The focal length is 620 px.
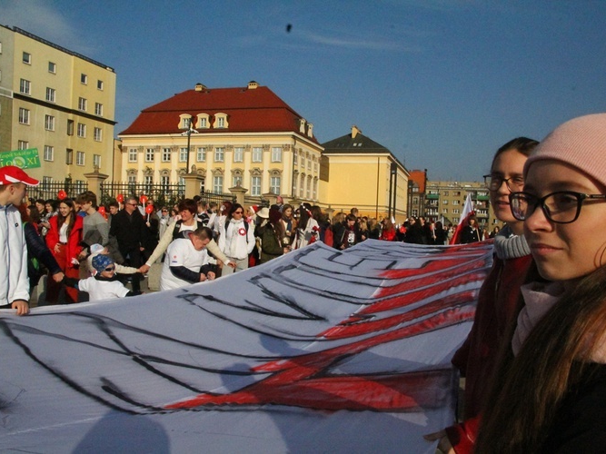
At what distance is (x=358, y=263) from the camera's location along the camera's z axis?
346 inches

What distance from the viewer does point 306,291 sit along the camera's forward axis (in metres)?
6.61

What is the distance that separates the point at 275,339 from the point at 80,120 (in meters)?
58.4

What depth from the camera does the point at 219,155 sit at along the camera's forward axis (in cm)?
6662

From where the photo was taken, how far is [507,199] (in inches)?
95.2

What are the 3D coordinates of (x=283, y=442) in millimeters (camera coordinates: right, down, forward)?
(-87, 935, 2671)

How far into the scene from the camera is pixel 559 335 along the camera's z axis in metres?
1.08

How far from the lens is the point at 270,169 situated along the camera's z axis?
2540 inches

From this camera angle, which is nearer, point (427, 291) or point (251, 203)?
point (427, 291)

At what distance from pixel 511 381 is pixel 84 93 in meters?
62.4

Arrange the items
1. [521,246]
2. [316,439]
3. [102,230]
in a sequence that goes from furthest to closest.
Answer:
[102,230] > [316,439] > [521,246]

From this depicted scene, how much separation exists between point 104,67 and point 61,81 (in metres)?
5.76

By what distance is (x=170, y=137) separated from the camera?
66.4 metres

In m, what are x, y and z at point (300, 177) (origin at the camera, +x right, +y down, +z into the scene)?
(-0.30, -5.43, 67.50)

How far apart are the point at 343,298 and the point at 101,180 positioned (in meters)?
15.1

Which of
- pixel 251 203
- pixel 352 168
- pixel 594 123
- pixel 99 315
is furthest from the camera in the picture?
pixel 352 168

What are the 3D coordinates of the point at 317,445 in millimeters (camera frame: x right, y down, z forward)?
(62, 934, 2634)

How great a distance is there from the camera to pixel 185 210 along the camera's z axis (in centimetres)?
807

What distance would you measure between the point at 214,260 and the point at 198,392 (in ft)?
13.3

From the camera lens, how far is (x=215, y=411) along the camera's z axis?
3101 mm

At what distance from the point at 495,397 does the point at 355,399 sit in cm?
189

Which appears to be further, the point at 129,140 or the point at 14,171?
the point at 129,140

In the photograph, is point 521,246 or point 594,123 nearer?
point 594,123
